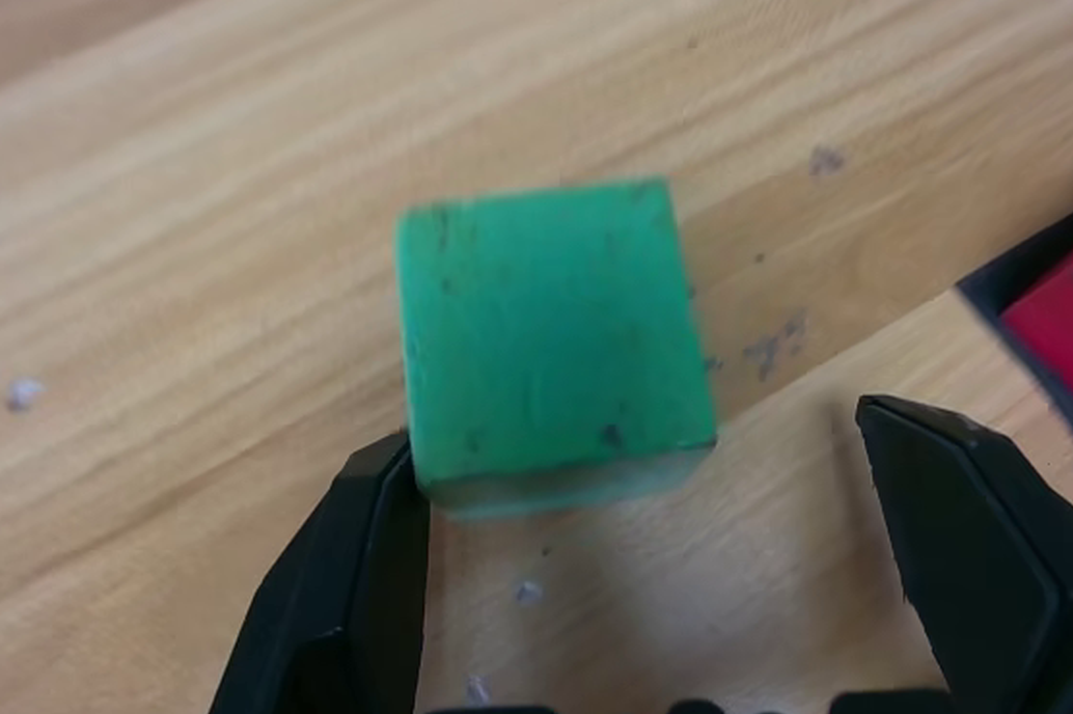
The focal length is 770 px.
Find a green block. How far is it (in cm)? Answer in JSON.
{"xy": [556, 375], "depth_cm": 11.1}
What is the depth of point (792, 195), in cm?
15.9
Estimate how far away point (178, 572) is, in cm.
14.0
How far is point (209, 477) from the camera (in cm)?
14.5
